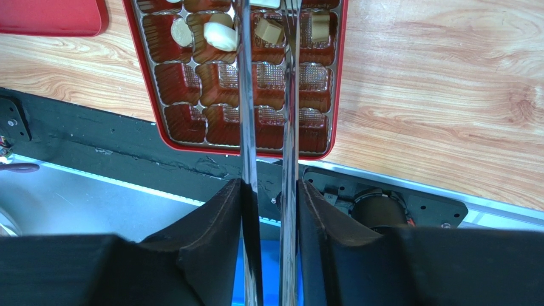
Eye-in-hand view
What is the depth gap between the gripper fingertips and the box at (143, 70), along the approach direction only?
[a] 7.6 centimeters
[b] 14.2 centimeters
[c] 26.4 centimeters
b
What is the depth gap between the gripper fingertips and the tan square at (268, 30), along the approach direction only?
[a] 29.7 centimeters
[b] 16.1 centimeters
b
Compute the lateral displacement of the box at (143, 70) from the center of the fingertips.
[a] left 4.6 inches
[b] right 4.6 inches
a
